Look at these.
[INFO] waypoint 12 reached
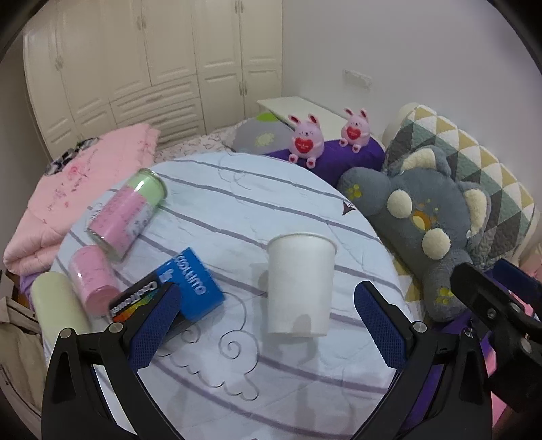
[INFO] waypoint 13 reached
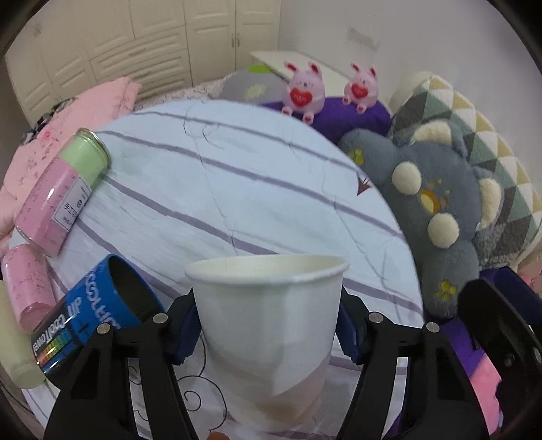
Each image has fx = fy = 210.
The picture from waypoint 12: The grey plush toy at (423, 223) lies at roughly 19.7 inches from the camera.
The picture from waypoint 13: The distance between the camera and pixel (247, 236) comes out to 6.5 inches.
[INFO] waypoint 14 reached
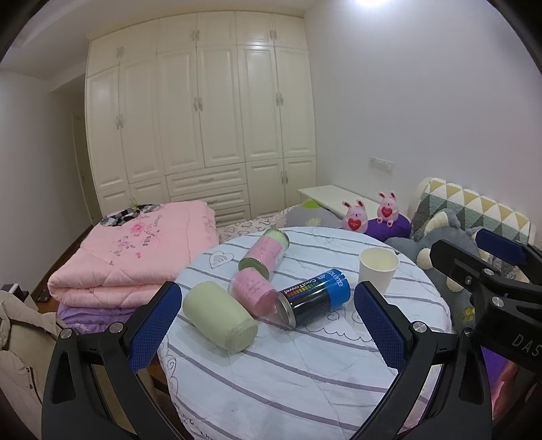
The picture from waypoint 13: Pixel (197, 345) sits 4.8 inches from the camera.
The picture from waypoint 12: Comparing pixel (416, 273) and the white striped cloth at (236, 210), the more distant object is pixel (416, 273).
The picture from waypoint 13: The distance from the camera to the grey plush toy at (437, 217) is 16.2 inches.
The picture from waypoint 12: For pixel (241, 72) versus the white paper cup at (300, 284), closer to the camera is the white paper cup at (300, 284).
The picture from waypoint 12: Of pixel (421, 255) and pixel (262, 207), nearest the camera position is pixel (262, 207).
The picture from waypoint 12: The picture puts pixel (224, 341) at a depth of 7.1 inches.
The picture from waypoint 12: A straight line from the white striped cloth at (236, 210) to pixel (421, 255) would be 22.3 inches long.
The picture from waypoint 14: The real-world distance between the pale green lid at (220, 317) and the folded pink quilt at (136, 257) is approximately 29.4 inches.
